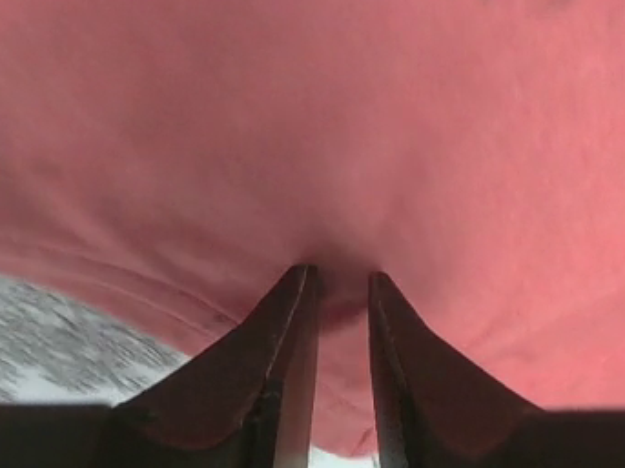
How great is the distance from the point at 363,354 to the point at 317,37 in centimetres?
8.0

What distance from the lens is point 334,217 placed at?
14.0 cm

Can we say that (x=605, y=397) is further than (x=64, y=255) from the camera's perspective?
Yes

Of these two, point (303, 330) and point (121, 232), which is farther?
point (121, 232)

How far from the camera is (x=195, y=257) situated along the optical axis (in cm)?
14.3

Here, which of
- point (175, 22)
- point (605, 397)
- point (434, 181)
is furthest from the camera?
point (605, 397)

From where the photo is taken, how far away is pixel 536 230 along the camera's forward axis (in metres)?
0.145

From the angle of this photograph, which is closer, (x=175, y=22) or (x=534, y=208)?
(x=175, y=22)

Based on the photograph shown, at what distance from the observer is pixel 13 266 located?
5.63 inches

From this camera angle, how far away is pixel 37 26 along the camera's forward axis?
0.360 ft

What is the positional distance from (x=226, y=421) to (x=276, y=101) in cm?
6.3

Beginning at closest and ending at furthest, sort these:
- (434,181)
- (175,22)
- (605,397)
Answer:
(175,22), (434,181), (605,397)

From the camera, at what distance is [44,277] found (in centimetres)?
14.6

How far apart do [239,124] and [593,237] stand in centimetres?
7.8

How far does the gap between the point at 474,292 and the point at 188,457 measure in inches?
4.71

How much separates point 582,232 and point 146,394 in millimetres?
99

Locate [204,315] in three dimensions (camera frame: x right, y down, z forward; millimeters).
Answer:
(-23, 17, 156)

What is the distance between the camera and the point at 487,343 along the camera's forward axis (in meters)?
0.169

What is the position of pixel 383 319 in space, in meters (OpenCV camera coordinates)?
(0.011, 0.013, 0.112)

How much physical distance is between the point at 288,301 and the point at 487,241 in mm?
47

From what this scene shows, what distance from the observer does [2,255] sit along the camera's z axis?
5.52 inches

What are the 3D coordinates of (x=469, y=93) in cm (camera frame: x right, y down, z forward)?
(2.7, -2.4, 12.2)

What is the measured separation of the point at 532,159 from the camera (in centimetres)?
13.2
